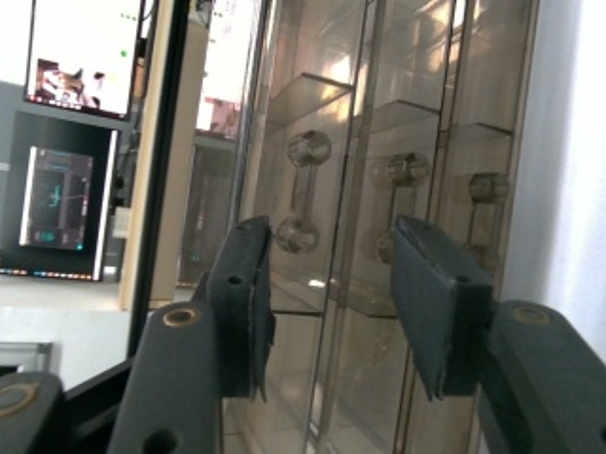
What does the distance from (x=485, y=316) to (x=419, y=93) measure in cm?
8.8

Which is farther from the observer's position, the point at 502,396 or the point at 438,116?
the point at 438,116

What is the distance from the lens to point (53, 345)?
1179 millimetres

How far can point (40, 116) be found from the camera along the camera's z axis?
1.462 meters

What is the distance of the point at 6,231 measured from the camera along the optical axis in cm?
148.8

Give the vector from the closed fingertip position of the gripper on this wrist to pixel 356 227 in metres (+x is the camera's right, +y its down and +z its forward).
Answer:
(0.011, -0.007, 0.015)

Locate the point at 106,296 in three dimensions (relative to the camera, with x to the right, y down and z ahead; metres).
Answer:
(-0.692, 0.244, 1.424)

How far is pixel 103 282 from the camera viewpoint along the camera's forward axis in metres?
1.595

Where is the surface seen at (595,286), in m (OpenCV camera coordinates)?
(0.089, 0.018, 0.127)

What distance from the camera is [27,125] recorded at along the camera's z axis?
145.6cm

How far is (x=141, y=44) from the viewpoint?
1455 mm

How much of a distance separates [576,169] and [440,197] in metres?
0.044

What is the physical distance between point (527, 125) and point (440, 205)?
49 millimetres

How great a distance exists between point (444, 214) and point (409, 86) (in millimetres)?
45

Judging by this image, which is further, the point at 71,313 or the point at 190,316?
the point at 71,313

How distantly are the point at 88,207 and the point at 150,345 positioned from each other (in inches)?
66.56

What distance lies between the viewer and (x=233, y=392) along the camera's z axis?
0.253 ft

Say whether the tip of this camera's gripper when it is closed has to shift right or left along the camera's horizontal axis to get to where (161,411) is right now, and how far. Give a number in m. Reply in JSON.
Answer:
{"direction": "left", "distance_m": 0.024}

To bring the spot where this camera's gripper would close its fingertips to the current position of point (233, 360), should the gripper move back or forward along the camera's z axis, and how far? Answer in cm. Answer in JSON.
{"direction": "back", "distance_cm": 3.8}

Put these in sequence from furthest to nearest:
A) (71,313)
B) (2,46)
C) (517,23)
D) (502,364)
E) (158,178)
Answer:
(2,46) → (71,313) → (158,178) → (517,23) → (502,364)

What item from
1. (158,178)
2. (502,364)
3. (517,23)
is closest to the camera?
(502,364)

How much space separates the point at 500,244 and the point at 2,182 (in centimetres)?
193.9

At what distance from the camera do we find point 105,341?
1.225m

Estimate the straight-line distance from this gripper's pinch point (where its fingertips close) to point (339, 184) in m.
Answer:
0.021

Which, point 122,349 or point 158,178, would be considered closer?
point 158,178

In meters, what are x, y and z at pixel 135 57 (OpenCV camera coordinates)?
(-0.604, -0.611, 1.456)

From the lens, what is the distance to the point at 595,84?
13.4cm
